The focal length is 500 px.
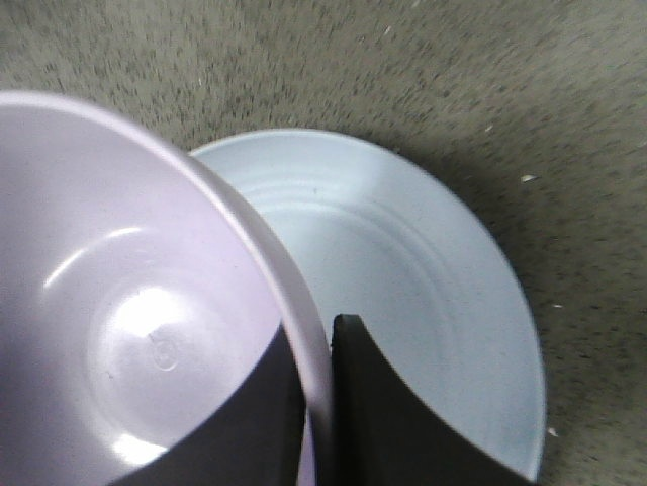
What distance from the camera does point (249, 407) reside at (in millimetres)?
78

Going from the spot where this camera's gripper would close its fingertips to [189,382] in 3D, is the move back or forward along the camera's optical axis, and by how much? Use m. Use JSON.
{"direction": "forward", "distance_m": 0.031}

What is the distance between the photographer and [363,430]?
72 mm

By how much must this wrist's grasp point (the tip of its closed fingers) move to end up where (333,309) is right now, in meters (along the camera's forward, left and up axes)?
(0.097, -0.003, -0.006)

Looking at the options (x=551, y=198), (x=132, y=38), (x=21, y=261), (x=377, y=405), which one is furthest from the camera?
(x=132, y=38)

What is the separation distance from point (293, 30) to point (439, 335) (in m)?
0.16

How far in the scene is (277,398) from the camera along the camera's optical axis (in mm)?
81

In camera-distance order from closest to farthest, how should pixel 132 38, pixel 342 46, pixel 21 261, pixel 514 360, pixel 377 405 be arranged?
pixel 377 405
pixel 21 261
pixel 514 360
pixel 342 46
pixel 132 38

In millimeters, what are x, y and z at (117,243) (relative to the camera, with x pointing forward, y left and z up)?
(150, 61, -5)

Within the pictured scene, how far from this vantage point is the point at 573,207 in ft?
0.71

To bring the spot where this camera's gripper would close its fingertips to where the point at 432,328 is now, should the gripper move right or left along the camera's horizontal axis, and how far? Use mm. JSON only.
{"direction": "right", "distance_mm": 44}

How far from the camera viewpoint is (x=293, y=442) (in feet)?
0.23

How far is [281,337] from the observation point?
0.10 meters

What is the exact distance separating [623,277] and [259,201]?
0.16 m

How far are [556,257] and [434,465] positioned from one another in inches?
6.91

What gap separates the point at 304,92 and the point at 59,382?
0.535 feet

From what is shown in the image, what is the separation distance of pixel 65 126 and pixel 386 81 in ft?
0.53

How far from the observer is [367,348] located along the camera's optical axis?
10.0 centimetres

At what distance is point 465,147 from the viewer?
23.0cm

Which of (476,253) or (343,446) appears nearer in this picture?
(343,446)

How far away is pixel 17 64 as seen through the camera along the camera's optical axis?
0.918 feet

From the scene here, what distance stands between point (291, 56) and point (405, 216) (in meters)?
0.10

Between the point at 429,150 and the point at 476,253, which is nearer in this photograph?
the point at 476,253

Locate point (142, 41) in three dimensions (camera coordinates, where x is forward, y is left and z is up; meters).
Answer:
(0.269, 0.097, 0.098)

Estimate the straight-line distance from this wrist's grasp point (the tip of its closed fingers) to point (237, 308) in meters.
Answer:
0.04

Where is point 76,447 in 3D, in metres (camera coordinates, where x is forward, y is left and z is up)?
(0.150, 0.074, -0.065)

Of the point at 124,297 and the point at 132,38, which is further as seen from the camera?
the point at 132,38
